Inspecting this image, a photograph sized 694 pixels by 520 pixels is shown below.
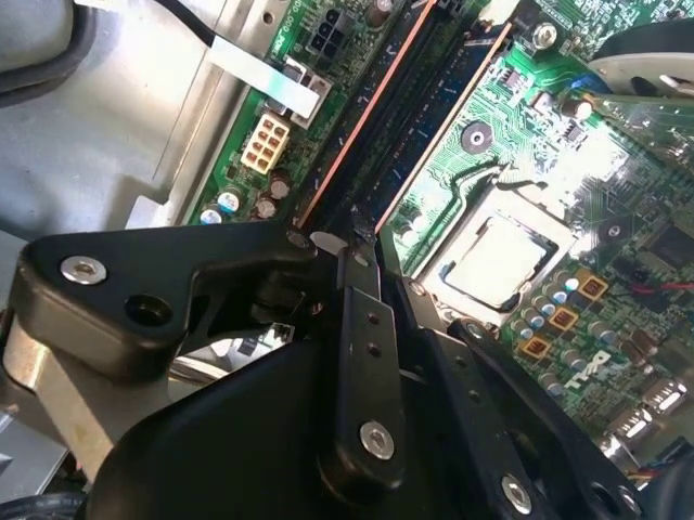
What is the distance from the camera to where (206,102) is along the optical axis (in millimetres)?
165

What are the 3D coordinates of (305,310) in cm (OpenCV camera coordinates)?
(-1.0, 1.3, 11.0)

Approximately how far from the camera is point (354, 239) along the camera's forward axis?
135mm

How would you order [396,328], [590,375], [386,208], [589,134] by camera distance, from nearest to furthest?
[396,328] < [386,208] < [589,134] < [590,375]

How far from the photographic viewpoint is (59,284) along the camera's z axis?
0.06 metres

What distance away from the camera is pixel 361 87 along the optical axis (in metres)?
0.14

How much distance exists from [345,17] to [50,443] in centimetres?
18.5

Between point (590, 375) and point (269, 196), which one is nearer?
point (269, 196)

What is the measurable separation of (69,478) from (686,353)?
279 millimetres

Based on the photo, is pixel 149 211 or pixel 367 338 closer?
pixel 367 338

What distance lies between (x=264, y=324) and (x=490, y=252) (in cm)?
10.9

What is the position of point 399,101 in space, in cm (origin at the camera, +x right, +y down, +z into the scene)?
(1.9, -5.5, 14.9)

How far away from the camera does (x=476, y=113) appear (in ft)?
0.52

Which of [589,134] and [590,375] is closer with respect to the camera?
[589,134]

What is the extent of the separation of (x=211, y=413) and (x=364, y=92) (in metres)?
0.11

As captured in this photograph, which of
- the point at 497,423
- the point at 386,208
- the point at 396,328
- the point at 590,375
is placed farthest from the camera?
the point at 590,375

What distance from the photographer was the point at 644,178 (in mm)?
172

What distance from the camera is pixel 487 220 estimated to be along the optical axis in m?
0.17

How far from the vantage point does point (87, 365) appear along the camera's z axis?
0.07 m

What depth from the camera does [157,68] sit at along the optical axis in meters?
0.16

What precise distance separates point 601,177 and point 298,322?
0.14 meters

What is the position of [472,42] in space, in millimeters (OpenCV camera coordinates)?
(39, -68, 133)

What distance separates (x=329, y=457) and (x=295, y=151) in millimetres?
115
